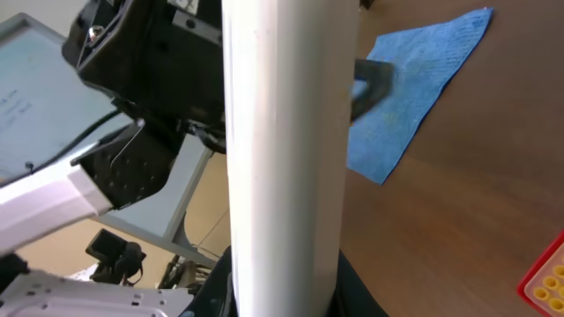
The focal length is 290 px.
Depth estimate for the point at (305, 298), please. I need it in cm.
Roughly 7 cm.
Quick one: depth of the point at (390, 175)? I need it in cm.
It's roughly 43 cm from the lens.
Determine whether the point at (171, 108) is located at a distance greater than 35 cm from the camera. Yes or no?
No
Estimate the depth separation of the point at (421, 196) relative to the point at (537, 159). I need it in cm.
Depth difference is 9 cm.
